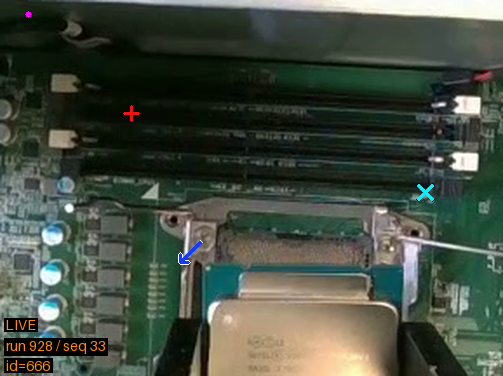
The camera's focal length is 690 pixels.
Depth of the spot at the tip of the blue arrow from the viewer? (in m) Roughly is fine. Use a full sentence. The z-distance from the camera to the spot at the tip of the blue arrow is 0.27 metres.
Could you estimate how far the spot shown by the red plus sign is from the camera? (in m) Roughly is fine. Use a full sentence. The spot shown by the red plus sign appears at a camera distance of 0.27 metres.
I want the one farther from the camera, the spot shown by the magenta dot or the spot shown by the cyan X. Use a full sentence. Checking the spot shown by the magenta dot against the spot shown by the cyan X, the farther from the camera turns out to be the spot shown by the cyan X.
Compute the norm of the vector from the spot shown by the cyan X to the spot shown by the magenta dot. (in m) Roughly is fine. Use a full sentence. The spot shown by the cyan X and the spot shown by the magenta dot sit about 0.16 metres from each other.
